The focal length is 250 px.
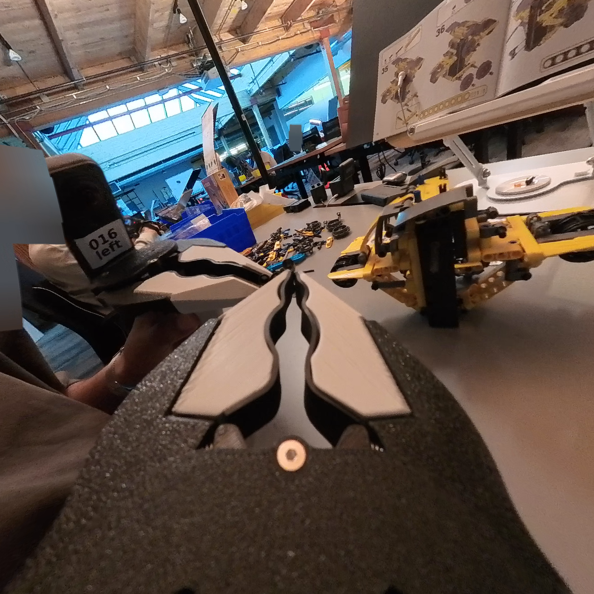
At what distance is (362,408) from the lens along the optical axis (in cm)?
6.5

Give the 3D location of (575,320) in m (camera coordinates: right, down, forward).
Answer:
(0.217, 0.018, 0.194)

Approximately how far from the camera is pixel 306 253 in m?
0.51

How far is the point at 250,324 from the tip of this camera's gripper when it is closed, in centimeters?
6.7

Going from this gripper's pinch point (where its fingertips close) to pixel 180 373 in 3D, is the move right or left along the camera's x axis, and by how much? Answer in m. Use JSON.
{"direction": "left", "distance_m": 0.035}

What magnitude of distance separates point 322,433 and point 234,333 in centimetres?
4.4

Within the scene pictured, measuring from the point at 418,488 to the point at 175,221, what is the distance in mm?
2753

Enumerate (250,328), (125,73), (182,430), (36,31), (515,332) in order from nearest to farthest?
1. (182,430)
2. (250,328)
3. (515,332)
4. (36,31)
5. (125,73)

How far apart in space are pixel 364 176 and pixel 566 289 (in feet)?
8.70

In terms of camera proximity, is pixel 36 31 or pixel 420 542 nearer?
pixel 420 542

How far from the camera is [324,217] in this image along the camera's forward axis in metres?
0.68

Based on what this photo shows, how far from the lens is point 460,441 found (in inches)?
2.30

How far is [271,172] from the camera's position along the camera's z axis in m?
3.24

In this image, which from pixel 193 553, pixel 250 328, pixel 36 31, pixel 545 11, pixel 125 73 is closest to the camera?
pixel 193 553

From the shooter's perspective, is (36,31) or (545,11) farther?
(36,31)

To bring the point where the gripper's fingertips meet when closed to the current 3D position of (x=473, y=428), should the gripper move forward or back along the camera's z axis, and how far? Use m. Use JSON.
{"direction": "back", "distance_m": 0.091}

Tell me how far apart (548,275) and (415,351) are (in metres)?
0.15

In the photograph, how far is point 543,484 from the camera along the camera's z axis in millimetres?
131

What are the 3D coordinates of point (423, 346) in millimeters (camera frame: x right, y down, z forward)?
(116, 45, 228)

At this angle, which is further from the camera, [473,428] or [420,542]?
[473,428]

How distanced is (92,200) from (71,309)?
1130mm

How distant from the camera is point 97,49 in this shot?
4.17 metres

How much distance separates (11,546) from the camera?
0.470 ft

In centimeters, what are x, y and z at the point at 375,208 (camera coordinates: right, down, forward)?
(18.3, -20.5, 57.9)

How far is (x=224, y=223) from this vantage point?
658 millimetres

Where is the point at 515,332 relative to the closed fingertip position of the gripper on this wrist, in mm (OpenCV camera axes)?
(180, 43, 52)

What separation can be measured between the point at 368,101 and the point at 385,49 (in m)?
0.07
